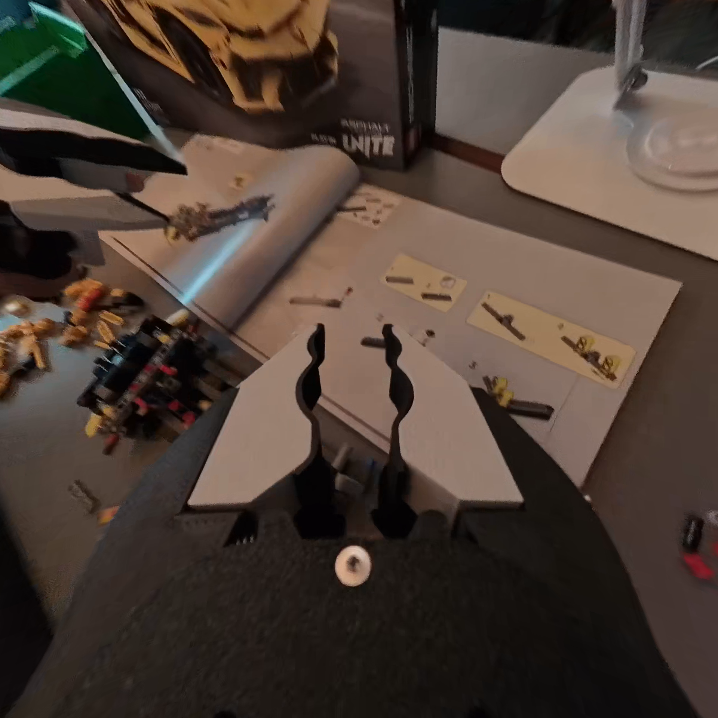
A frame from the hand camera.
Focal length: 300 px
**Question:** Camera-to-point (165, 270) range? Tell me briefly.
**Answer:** Point (165, 270) sits 297 millimetres from the camera.

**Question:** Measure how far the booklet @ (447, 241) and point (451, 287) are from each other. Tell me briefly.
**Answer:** Straight-line distance, the booklet @ (447, 241) to point (451, 287): 45 millimetres.

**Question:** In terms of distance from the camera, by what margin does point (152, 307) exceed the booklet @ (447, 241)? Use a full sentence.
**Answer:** Behind the booklet @ (447, 241), at a greater camera distance, sits point (152, 307), by 46 millimetres.

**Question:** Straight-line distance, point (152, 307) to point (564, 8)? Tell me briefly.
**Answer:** distance from point (152, 307) to point (564, 8) is roughly 2177 millimetres

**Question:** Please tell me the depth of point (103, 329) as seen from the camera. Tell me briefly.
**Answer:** The camera depth at point (103, 329) is 285 millimetres.

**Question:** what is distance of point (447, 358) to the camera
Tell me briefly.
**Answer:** The range from the camera to point (447, 358) is 206 millimetres.

